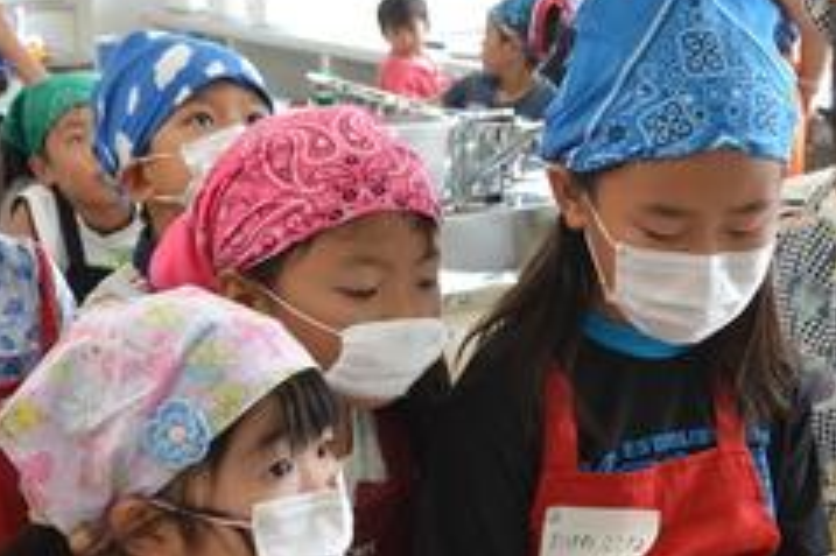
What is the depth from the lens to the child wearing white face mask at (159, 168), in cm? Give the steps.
Opposite edges: (149, 29), (142, 291)
Actual span parallel to the image plane ~ 34.6 cm
Span in pixels = sqrt((149 - 142)**2 + (291 - 29)**2) = 262 px
Focal length ~ 1610 px
Depth = focal length * actual span / span in pixels = 1610 * 34.6 / 262 = 212.6 cm
